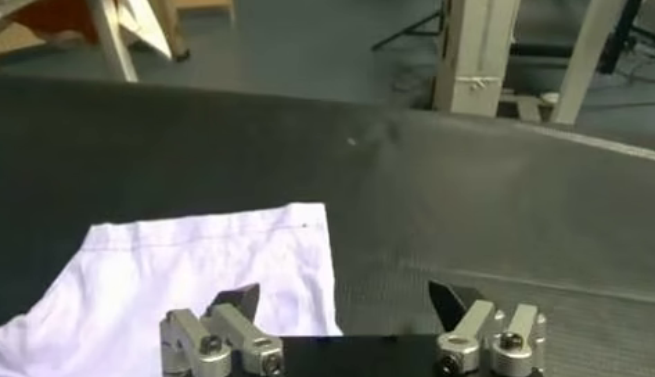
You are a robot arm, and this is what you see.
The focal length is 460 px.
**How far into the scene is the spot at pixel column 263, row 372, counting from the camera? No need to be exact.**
6in

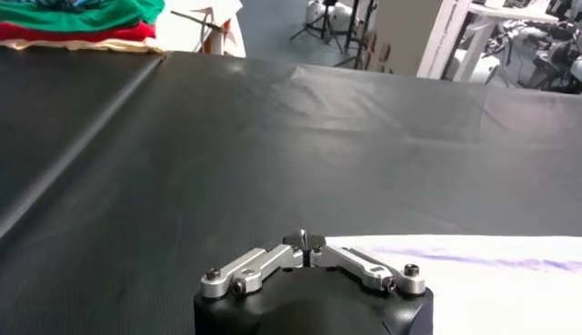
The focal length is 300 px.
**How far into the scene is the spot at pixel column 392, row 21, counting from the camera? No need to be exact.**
58in

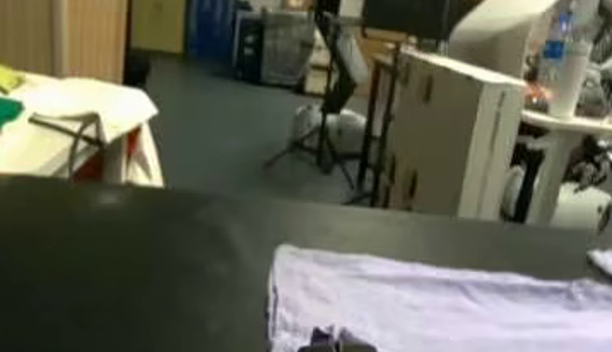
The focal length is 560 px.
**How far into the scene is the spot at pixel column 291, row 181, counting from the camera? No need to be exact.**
127in

